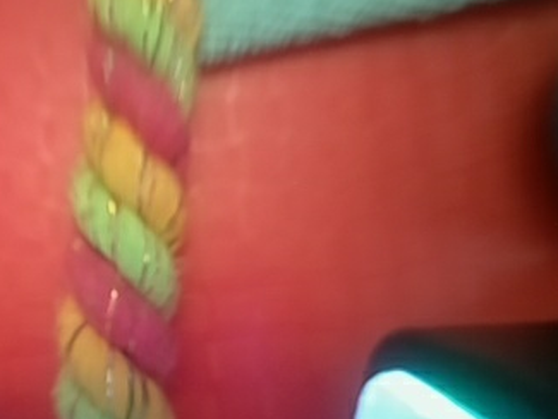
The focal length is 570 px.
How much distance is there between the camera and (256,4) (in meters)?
0.093

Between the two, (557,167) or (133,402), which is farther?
(557,167)

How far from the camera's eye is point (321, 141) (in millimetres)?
98

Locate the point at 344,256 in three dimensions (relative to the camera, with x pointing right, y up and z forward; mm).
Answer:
(11, -8, 96)

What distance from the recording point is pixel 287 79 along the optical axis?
9.7 cm

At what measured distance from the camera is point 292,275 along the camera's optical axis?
0.095 metres

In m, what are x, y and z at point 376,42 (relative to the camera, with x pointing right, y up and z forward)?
(0.017, 0.028, 0.101)

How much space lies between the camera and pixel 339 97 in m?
0.099

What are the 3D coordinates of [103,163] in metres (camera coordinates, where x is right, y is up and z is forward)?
(-0.024, 0.006, 0.077)

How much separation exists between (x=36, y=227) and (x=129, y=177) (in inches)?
0.97

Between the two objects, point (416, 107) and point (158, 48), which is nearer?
point (158, 48)

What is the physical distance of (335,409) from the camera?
0.306 feet

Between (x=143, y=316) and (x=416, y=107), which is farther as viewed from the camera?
(x=416, y=107)

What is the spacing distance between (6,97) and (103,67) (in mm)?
25

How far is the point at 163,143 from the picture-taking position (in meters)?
0.079

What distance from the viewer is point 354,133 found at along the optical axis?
0.324ft

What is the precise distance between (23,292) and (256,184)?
1.69 inches

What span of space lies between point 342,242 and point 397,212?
0.034 feet

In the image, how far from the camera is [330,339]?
94 mm

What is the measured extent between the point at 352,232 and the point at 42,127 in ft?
0.181
